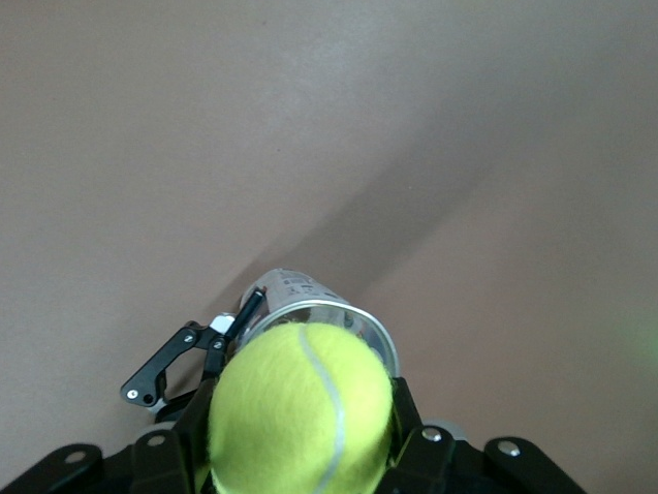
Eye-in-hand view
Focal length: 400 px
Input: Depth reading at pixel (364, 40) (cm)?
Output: 36.8 cm
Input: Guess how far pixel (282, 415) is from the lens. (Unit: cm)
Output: 11.4 cm
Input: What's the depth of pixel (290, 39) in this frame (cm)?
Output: 35.5 cm
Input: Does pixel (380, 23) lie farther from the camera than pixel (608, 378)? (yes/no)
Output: no
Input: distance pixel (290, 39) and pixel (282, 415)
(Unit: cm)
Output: 33.6 cm
